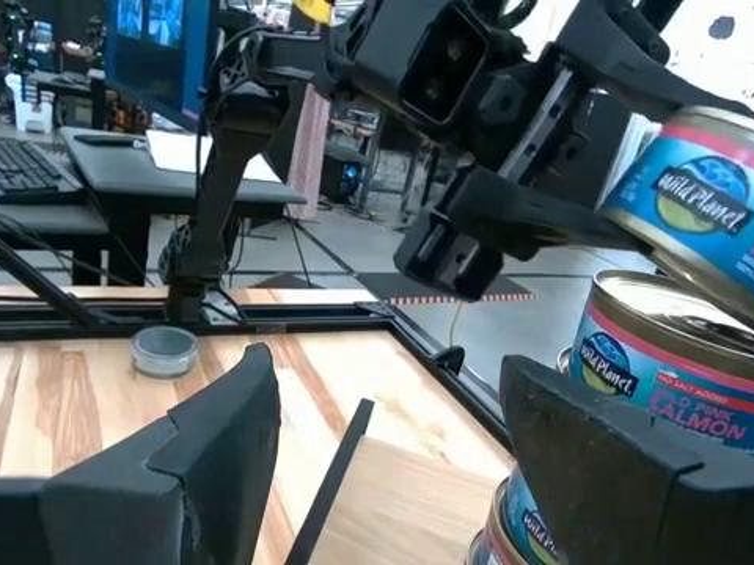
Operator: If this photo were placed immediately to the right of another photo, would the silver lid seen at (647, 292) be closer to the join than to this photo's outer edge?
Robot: no
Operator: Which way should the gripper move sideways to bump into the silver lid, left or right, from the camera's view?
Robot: right
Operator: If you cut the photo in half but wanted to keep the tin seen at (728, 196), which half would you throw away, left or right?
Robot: left
